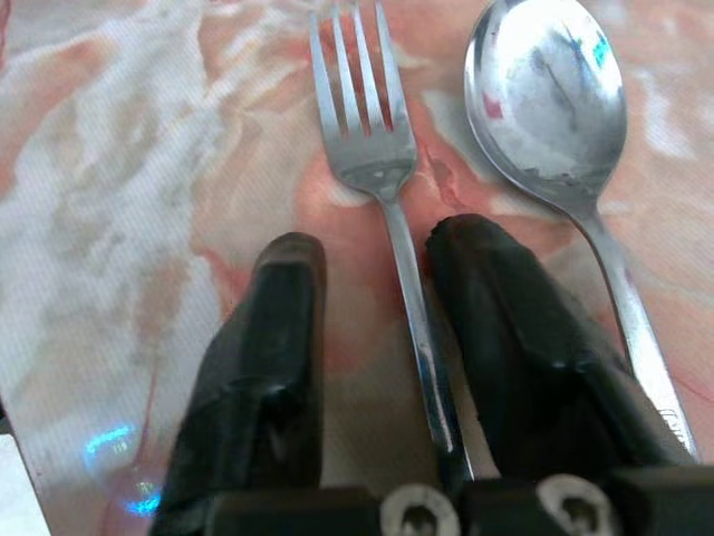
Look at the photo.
Distance of the steel spoon at (547,91) from the lens?
Answer: 0.117 m
The steel fork at (379,146) is how far from the camera?
Answer: 0.119 m
need distance the spot at pixel (222,36) to the spot at pixel (112,475)
Answer: 0.127 m
Is the spot at pixel (222,36) in excess of 0.3 m from the lens?
Answer: no
Seen from the camera, which is farther off, the spot at pixel (126,25) or the spot at pixel (345,462)?
Answer: the spot at pixel (126,25)
checking depth order, the spot at pixel (542,39) or the spot at pixel (59,412) nearer the camera?
Answer: the spot at pixel (59,412)
